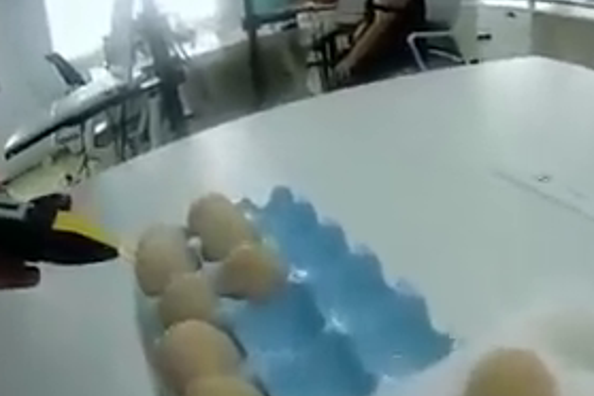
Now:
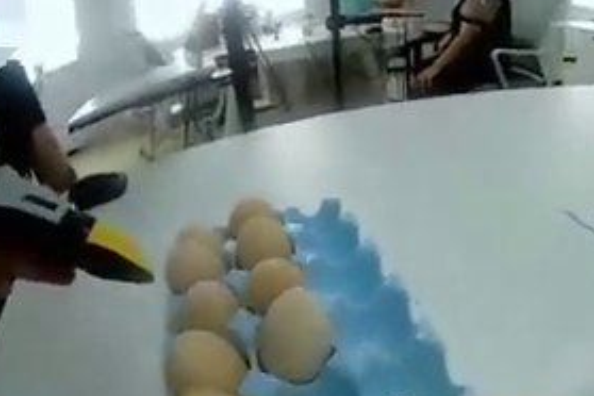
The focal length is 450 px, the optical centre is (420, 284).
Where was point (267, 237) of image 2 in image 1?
[232, 227]
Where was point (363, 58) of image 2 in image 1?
[281, 55]
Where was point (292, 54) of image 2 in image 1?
[209, 59]
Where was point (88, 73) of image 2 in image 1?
[10, 102]
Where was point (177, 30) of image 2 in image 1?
[92, 49]
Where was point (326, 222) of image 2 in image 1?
[281, 208]
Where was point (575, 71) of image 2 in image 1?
[491, 47]
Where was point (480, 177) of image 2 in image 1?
[420, 154]
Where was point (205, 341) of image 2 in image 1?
[196, 331]
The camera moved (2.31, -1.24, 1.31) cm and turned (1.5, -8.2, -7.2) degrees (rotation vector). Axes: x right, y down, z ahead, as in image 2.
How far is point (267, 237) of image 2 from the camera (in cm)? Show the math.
Same point in image 1: (232, 227)
Lens distortion: too large to triangulate
Depth ≈ 29.2 cm
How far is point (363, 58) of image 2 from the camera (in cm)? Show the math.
Same point in image 1: (281, 55)
Lens distortion: too large to triangulate
Depth ≈ 193.6 cm
